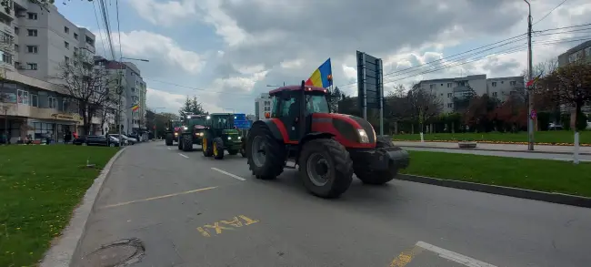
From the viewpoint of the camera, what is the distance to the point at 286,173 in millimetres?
10531

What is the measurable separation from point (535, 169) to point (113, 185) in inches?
465

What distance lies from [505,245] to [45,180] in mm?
10087

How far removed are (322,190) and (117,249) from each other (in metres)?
3.88

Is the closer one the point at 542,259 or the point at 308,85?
the point at 542,259

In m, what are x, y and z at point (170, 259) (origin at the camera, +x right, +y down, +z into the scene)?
(-1.51, 1.52, 4.02)

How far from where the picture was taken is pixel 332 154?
263 inches

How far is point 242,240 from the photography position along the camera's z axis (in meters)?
4.59

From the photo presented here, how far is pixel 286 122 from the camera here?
887 cm

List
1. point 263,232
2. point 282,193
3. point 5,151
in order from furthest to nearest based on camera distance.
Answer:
point 5,151 > point 282,193 > point 263,232

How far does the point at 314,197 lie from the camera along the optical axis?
715 centimetres

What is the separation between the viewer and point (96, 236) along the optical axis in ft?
16.4

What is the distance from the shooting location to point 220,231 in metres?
4.98

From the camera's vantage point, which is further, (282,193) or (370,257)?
(282,193)

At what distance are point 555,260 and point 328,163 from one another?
3902mm

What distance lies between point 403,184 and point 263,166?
3831 millimetres

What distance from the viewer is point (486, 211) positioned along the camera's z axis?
6.03 m

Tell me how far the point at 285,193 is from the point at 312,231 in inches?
110

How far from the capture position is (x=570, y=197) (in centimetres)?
670

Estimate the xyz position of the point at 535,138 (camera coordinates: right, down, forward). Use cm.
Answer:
(2040, 46, 2831)

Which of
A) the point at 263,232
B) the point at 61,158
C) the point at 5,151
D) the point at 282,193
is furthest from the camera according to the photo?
the point at 5,151

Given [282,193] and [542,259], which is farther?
[282,193]

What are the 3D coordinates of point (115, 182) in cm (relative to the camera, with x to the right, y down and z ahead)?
(-536, 147, 993)
